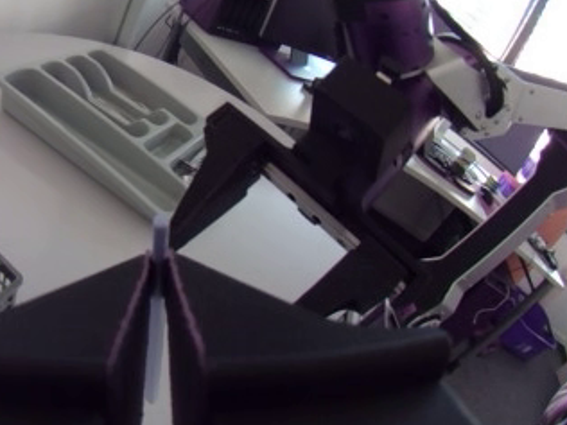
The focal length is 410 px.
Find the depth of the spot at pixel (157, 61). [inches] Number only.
36.1
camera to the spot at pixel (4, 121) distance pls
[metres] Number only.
0.494
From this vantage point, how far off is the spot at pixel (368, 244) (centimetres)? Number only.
20.8
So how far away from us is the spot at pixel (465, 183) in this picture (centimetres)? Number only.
155.9
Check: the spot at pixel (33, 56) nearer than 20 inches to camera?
no
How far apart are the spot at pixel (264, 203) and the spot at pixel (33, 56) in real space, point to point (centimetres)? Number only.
54.9
